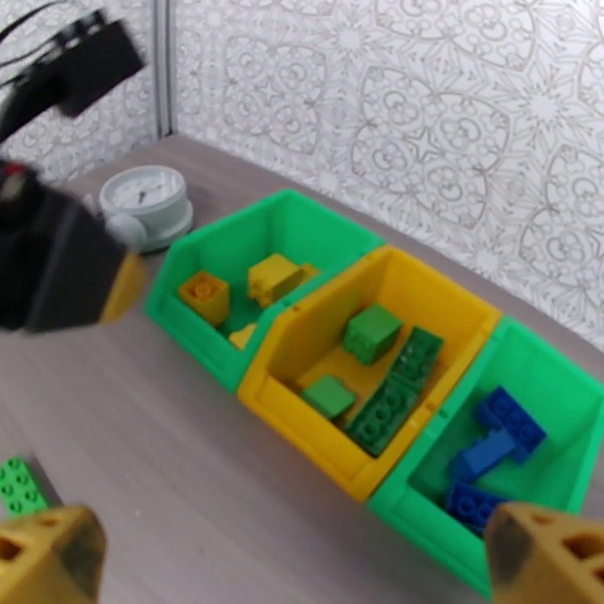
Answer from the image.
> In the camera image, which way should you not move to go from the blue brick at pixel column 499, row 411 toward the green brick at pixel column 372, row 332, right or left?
right
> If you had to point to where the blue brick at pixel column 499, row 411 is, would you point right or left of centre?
right
